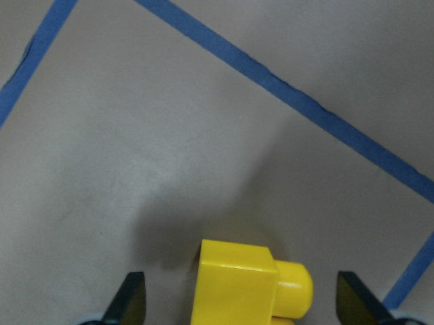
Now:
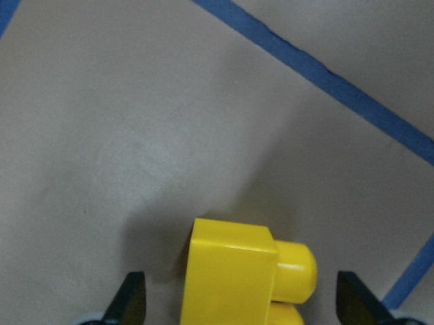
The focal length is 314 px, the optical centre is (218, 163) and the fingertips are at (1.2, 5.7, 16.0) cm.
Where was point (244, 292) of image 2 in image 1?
[247, 308]
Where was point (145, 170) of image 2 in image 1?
[157, 196]
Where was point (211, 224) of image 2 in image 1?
[217, 245]
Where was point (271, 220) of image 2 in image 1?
[270, 240]
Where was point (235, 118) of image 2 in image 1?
[239, 149]
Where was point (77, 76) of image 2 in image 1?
[98, 112]
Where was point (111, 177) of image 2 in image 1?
[126, 202]
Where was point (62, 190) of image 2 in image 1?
[81, 214]
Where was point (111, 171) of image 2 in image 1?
[126, 196]
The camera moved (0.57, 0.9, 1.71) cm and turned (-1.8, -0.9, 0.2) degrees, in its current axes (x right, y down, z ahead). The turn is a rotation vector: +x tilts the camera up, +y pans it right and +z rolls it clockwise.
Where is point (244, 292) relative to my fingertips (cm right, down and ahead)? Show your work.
Match in image 1: (247, 308)
Lens distortion: small
With the camera's turn undone = (247, 308) rotated by (1.8, 0.9, -0.2) degrees = (252, 296)
Disparity in x = 252 - 244 = 8 px, too small to triangulate
Depth ≈ 13.2 cm
Right of the camera = (x - centre x) × depth / focal length = (244 - 218) × 13.2 / 314 = 1.1 cm
Down from the camera = (y - centre y) × depth / focal length = (292 - 163) × 13.2 / 314 = 5.4 cm
From the fingertips = (right, down, depth) - fingertips = (1.1, 5.4, 13.2) - (1.2, 5.7, 16.0) = (-0.1, -0.3, -2.8) cm
Between the fingers? maybe
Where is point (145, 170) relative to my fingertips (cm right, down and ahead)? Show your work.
Match in image 1: (157, 196)
Lens distortion: small
With the camera's turn undone = (157, 196) rotated by (1.8, 0.9, -0.2) degrees = (162, 186)
Disparity in x = 162 - 145 = 17 px
Pixels from centre = 162 - 218 = -56 px
Depth = (focal length × move right - pixels from centre × move ahead) / disparity = (314 × 0.57 - (-56) × 1.71) / 17 = (178.98 - (-95.76)) / 17 = 274.74 / 17 = 16.2 cm
Right of the camera = (x - centre x) × depth / focal length = (145 - 218) × 16.2 / 314 = -3.8 cm
Down from the camera = (y - centre y) × depth / focal length = (170 - 163) × 16.2 / 314 = 0.4 cm
From the fingertips = (right, down, depth) - fingertips = (-3.8, 0.4, 16.2) - (1.2, 5.7, 16.0) = (-5.0, -5.3, 0.2) cm
Between the fingers? no
